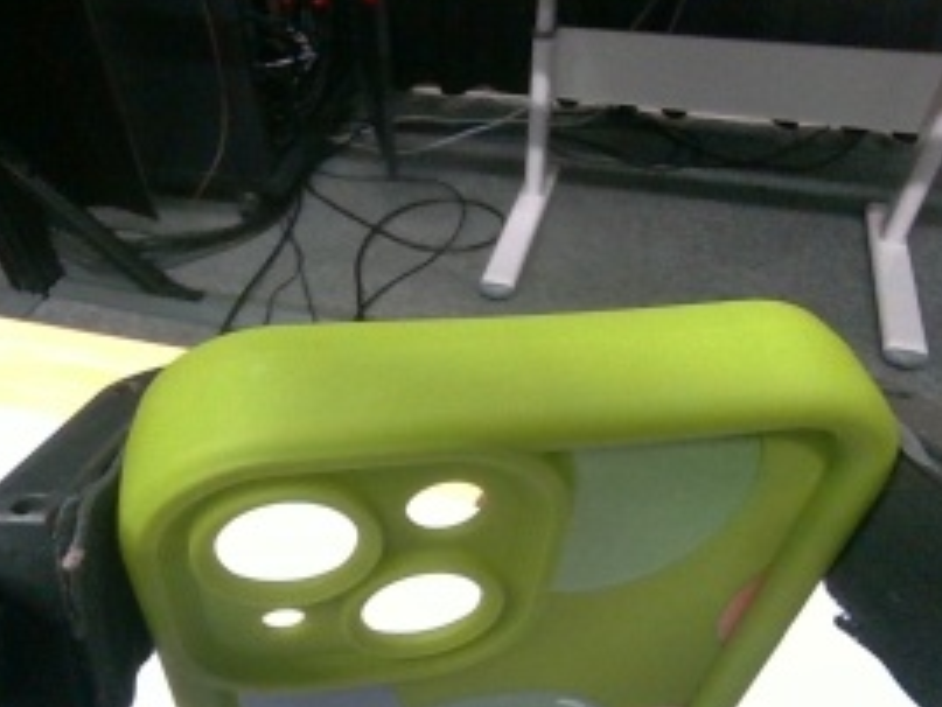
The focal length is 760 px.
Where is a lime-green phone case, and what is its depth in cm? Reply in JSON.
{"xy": [488, 526], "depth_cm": 7.3}
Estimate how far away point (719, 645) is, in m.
0.092
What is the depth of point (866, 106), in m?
1.450
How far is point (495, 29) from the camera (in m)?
2.017
